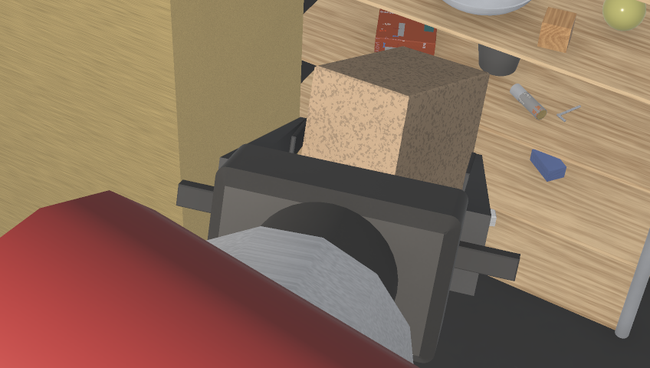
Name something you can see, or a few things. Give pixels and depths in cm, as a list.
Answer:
- box [397, 114]: 47.4 cm

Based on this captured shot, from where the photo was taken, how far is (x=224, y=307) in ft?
0.774

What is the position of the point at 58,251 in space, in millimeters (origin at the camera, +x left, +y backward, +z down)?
(56, -242, 14)

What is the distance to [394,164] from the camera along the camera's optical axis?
0.481 metres

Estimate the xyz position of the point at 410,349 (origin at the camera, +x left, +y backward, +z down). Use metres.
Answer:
(-0.023, -0.309, 0.045)

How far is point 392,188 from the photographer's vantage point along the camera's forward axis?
381mm

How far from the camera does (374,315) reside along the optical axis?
291 millimetres

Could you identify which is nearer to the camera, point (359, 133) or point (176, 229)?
point (176, 229)

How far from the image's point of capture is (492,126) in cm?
159.7

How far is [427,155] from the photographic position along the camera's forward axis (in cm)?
50.1

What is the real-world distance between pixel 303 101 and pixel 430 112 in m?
1.351

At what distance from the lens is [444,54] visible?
5.627 feet

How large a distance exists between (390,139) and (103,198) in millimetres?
229

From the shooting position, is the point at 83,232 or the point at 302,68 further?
the point at 302,68

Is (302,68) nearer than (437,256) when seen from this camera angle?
No

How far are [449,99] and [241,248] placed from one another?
8.92 inches

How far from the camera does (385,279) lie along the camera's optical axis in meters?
0.351

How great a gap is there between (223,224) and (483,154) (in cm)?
141.0
